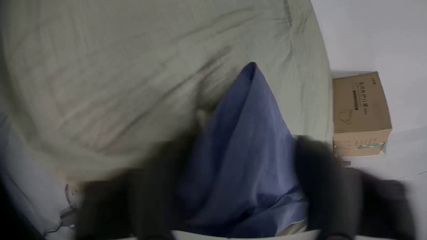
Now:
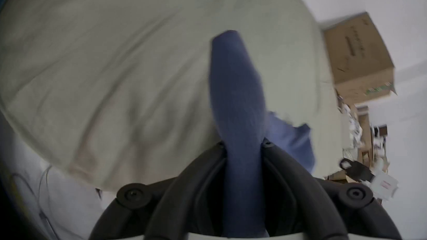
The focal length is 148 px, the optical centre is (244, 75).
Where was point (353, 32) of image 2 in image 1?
[360, 88]
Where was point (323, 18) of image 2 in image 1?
[336, 68]
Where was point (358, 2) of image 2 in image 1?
[369, 61]
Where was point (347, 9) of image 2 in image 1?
[361, 65]
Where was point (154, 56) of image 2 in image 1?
[244, 46]
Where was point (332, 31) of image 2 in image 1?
[341, 81]
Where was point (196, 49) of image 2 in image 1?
[274, 59]
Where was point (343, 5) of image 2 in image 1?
[359, 60]
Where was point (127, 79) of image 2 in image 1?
[211, 58]
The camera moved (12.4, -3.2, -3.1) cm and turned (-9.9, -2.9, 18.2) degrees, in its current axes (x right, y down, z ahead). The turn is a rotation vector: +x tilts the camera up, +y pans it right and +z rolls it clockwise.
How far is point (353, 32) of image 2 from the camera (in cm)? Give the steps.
Same point in image 1: (360, 88)
Lens distortion: too large to triangulate
Estimated depth: about 101.5 cm
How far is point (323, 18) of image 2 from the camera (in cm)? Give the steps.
Same point in image 1: (336, 68)
Lens distortion: too large to triangulate
Estimated depth: about 114.4 cm
